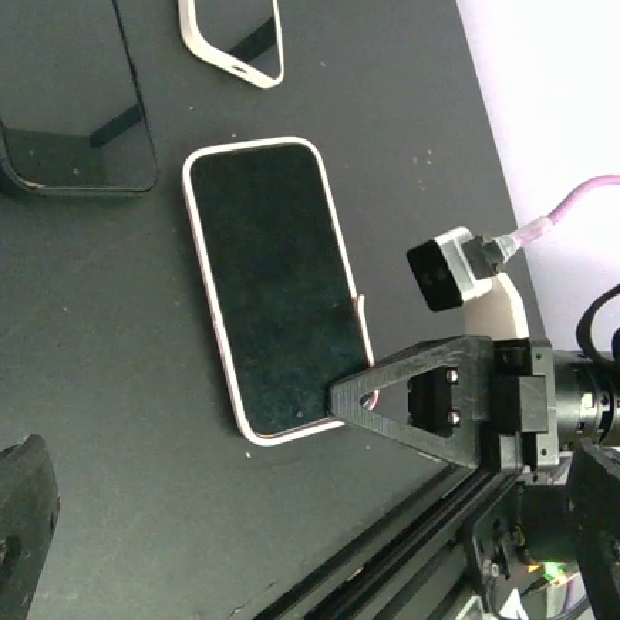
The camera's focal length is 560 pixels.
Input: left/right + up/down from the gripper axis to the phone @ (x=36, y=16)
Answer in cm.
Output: Left 11.5 centimetres, then up 7.2 centimetres.
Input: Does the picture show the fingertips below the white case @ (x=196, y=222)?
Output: Yes.
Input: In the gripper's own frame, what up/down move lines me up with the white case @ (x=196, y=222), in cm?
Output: Down 2.1 centimetres.
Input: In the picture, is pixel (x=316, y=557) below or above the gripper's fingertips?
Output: Below.
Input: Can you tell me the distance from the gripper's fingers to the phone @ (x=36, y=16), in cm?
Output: About 22.6 centimetres.
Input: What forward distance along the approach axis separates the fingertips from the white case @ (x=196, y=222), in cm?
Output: About 18.9 centimetres.
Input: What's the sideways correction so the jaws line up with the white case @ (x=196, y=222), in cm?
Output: Left 5.8 centimetres.
